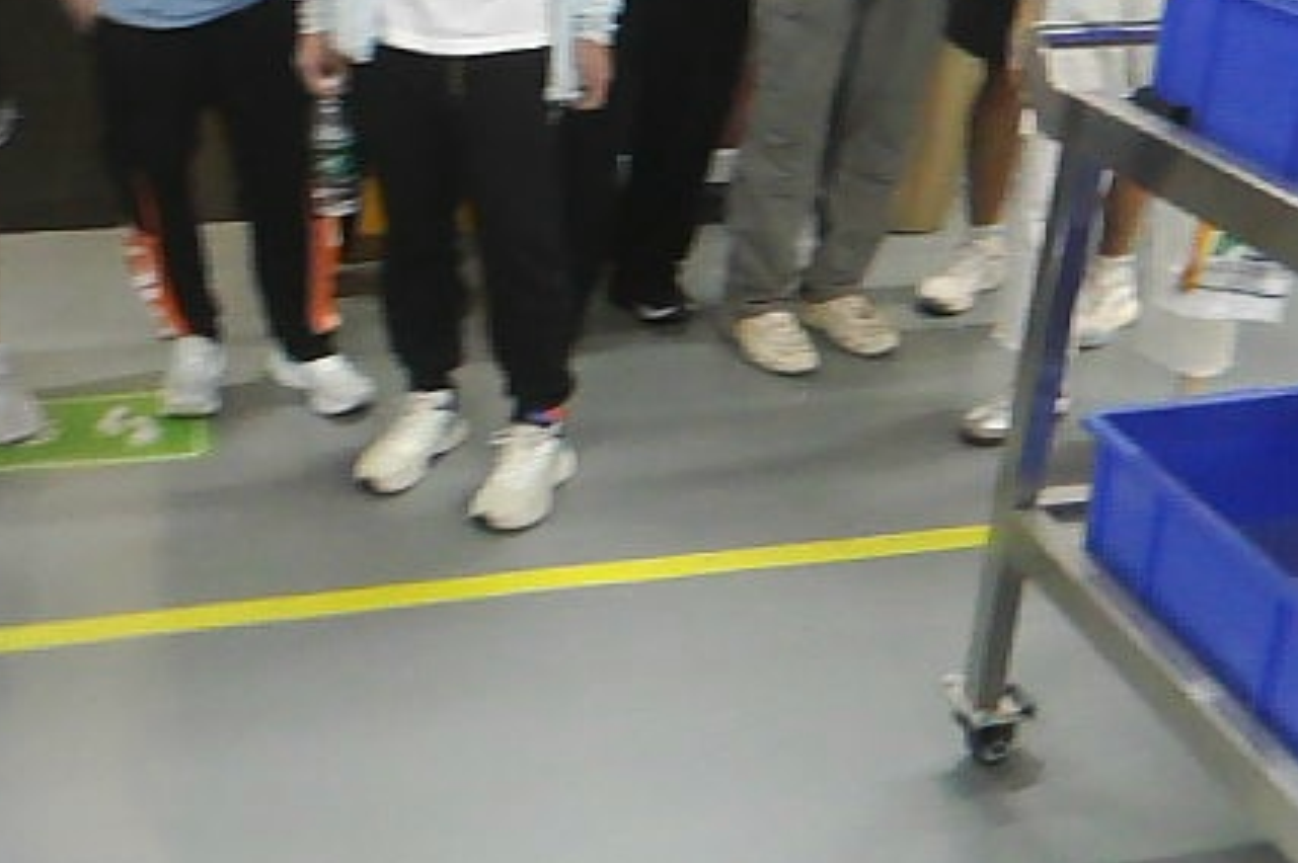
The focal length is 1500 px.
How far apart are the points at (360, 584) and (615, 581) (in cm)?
39.4
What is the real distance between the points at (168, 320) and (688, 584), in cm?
113.8
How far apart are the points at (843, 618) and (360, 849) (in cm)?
84.3
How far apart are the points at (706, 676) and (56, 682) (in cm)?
92.9
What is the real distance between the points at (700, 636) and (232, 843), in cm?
74.8
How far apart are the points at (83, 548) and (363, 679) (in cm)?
60.1
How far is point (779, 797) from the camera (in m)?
1.896
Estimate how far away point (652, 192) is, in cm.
309.4
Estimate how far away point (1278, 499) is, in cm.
171.8
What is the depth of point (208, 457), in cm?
266.2
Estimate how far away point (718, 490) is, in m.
2.528
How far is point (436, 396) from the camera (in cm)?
261.1
